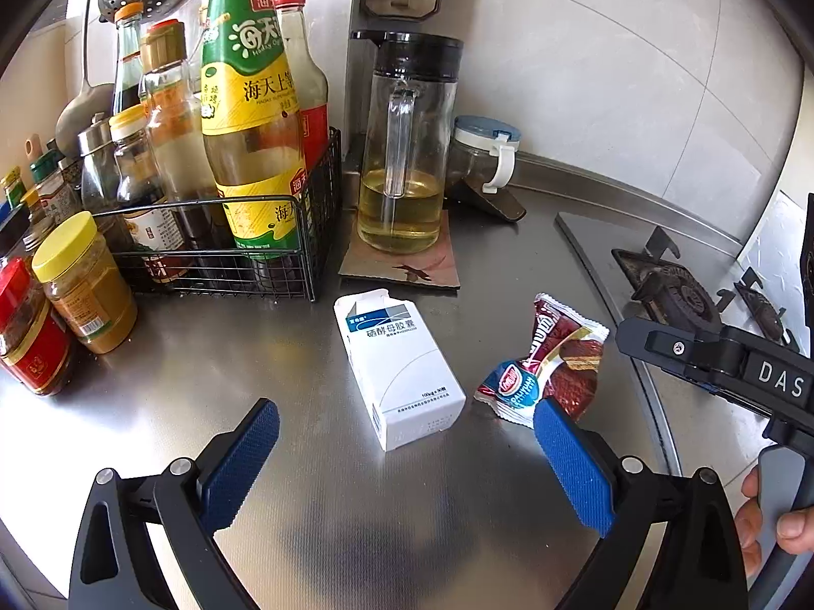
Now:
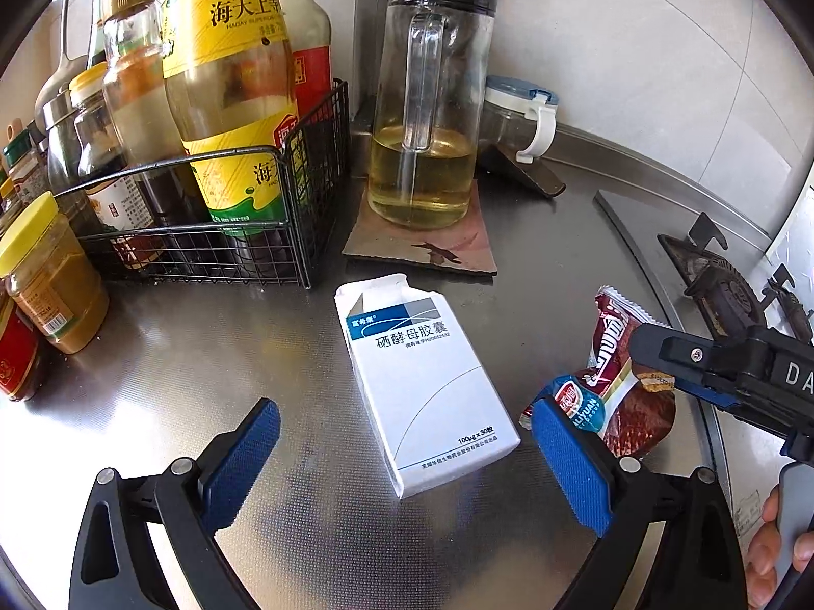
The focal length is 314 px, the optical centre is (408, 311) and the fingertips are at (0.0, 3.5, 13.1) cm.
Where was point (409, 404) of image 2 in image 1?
[388, 373]
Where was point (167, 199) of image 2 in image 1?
[198, 226]
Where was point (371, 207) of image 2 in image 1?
[360, 236]
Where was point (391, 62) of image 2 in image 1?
[376, 118]
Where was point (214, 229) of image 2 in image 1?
[238, 253]
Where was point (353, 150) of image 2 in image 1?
[344, 185]
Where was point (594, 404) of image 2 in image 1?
[530, 381]
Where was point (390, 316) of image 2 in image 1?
[375, 316]
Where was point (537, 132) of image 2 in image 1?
[498, 168]
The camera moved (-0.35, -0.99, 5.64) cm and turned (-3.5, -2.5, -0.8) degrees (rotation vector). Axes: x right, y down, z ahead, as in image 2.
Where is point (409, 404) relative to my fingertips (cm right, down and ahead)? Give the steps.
Match in image 1: (388, 373)
Lens distortion: small
Corrected for the turn = (388, 373) rotated by (3.5, 2.5, 0.8) degrees = (401, 353)
Shift in y = 353 - 404 = -51 px
Pixels from centre = 353 - 311 = 42 px
Depth = (focal length * move down - pixels from centre * move ahead) / shift = (314 * (-0.99) - 42 * 5.64) / (-51) = (-310.86 - 236.88) / (-51) = -547.74 / (-51) = 10.7 cm
Right of the camera = (x - centre x) * depth / focal length = (409 - 408) * 10.7 / 314 = 0.0 cm
Down from the camera = (y - centre y) * depth / focal length = (404 - 311) * 10.7 / 314 = 3.2 cm
From the fingertips = (right, down, depth) - fingertips = (0.0, 3.2, 10.7) - (0.0, 3.5, 13.1) = (0.0, -0.3, -2.4) cm
Between the fingers? yes
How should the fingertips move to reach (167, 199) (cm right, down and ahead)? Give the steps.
Match in image 1: (198, 226)
Lens distortion: too large to triangulate
Depth by eye: about 14.0 cm
Right of the camera: about -14.7 cm
Down from the camera: about -6.9 cm
From the fingertips = (right, down, depth) - fingertips = (-14.7, -6.9, 14.0) - (0.0, 3.5, 13.1) = (-14.7, -10.4, 0.9) cm
Between the fingers? no
